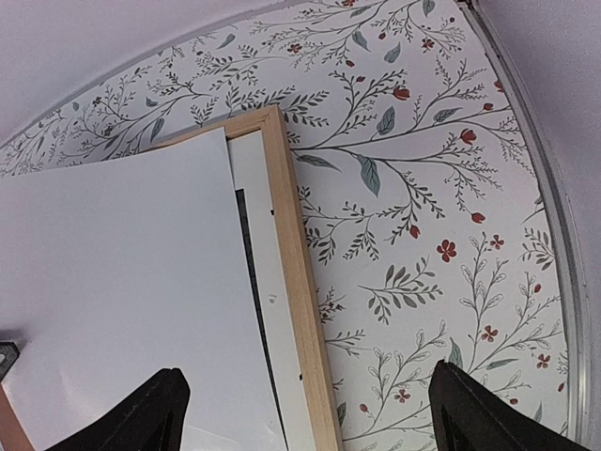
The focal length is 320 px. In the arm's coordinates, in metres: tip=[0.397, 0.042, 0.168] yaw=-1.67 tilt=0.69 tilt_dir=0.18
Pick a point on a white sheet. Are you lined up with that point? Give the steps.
White sheet: pixel (153, 225)
Where the gripper would land, going straight down: (349, 330)
Offset right in the picture: about -0.173 m
Offset up in the picture: about 0.091 m
Picture right, in the arm's axes = (cos(yaw), sin(yaw)) = (cos(-1.67), sin(-1.67)) = (-0.099, -0.995)
Picture up, in the arm's axes = (-sin(yaw), cos(yaw)) = (0.995, -0.099)
Move = offset right * picture right + offset up * picture up = -0.173 * (-0.099, -0.995) + 0.091 * (0.995, -0.099) = (0.108, 0.163) m
Goal = tip + move = (0.397, 0.042) + (0.108, 0.163) = (0.505, 0.205) m
Length of the move = sqrt(0.108^2 + 0.163^2) = 0.196 m
Lined up (within 0.02 m)? 0.196 >= 0.02, so no
